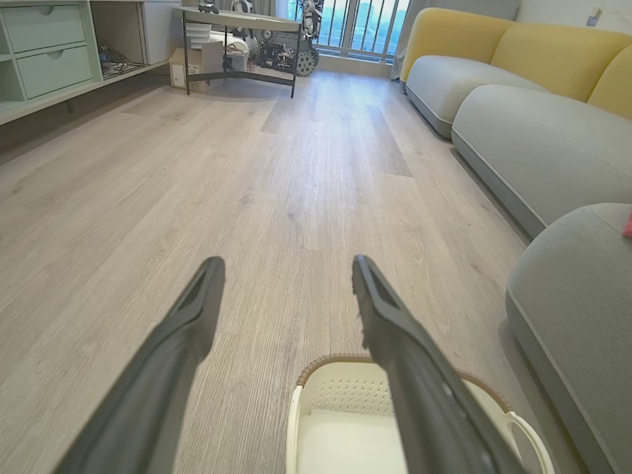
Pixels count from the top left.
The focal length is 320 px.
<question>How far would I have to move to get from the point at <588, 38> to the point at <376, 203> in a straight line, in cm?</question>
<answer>About 154.2 centimetres.</answer>
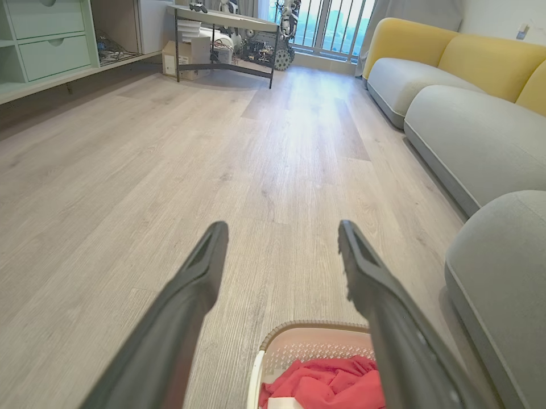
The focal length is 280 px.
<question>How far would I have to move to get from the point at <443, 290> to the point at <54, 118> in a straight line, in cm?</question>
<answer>About 173.1 centimetres.</answer>
